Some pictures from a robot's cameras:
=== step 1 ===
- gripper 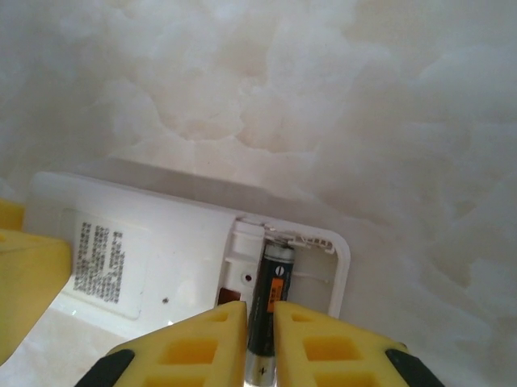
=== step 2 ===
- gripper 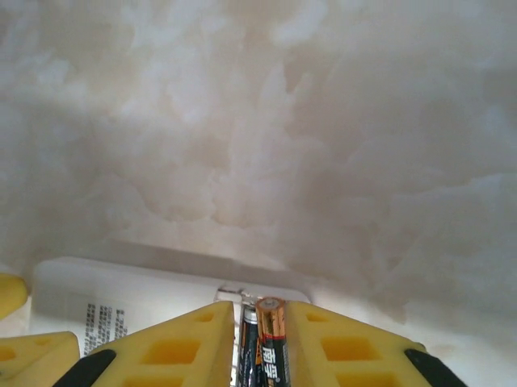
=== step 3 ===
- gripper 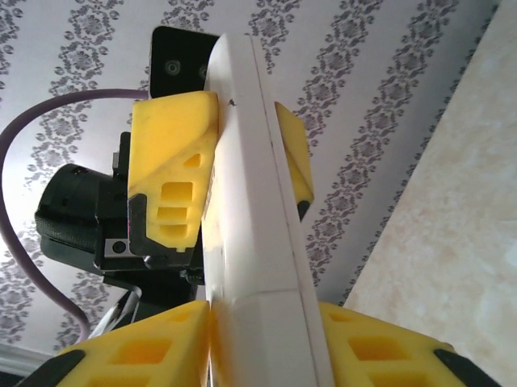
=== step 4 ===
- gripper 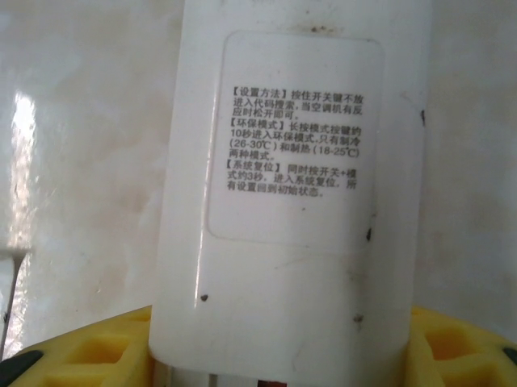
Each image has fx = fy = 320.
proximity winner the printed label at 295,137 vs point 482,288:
printed label at 295,137
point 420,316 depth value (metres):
0.074
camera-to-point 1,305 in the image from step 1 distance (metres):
0.081
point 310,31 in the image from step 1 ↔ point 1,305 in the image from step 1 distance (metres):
0.123
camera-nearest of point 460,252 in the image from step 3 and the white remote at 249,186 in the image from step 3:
white remote at 249,186 in the image from step 3
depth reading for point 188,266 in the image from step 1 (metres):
0.101
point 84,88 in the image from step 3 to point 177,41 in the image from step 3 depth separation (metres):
0.372
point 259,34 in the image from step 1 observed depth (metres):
0.115
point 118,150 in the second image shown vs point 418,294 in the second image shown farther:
point 118,150 in the second image shown
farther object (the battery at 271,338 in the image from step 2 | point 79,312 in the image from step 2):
point 79,312 in the image from step 2
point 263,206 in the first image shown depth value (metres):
0.113
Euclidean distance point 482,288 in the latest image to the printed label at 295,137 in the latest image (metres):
0.171
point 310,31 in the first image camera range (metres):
0.109
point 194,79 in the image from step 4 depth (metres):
0.066
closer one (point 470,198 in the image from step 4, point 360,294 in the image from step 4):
point 360,294 in the image from step 4
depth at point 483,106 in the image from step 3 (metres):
0.473
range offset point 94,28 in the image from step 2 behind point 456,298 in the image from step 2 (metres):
0.051
